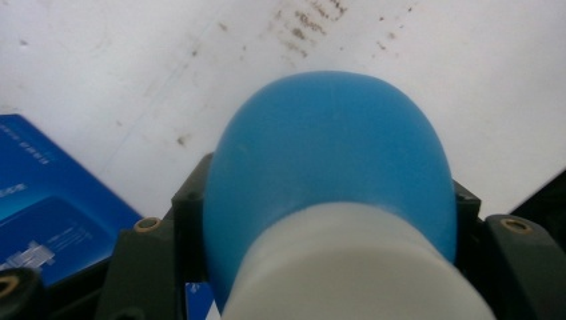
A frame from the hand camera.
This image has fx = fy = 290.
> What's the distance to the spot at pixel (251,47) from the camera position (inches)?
9.2 inches
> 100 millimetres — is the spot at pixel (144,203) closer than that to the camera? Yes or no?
no
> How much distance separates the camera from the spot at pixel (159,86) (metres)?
0.246 metres
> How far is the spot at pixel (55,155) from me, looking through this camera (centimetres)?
25.5 centimetres
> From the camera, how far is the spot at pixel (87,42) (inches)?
9.5 inches
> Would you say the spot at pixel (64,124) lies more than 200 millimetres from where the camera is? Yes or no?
yes
